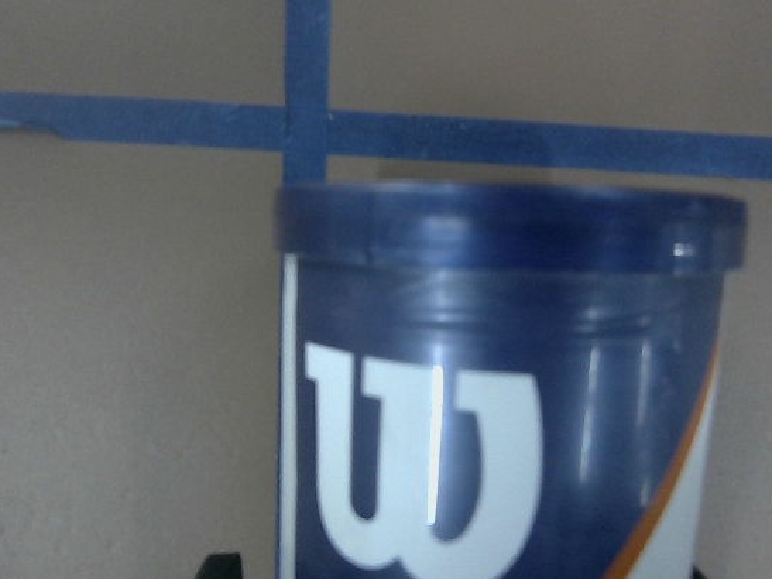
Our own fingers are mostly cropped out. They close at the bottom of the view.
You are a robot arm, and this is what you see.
### does the can at (500,455) fall within 1 inch of gripper tips
A: Yes
B: No
B

